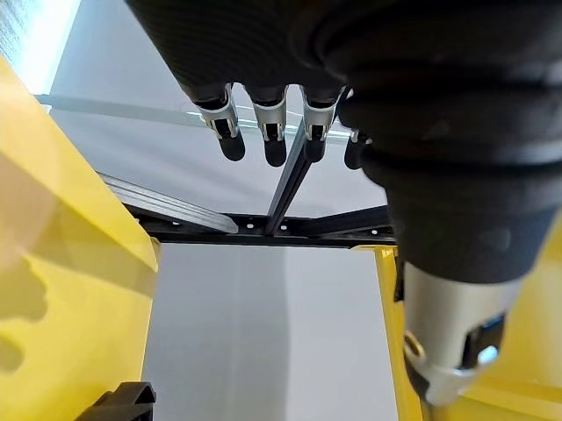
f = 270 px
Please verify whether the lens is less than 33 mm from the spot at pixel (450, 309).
No.
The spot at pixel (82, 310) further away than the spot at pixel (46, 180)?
Yes.
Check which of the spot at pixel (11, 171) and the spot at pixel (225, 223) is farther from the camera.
The spot at pixel (225, 223) is farther.
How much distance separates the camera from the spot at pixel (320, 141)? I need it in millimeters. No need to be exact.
Its depth is about 197 mm.
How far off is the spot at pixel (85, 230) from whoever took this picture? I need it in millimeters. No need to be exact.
It's about 223 mm away.
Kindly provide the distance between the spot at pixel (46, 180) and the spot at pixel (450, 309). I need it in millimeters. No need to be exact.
They're about 226 mm apart.
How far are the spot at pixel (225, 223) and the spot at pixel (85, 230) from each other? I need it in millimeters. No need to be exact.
Straight line: 279 mm.
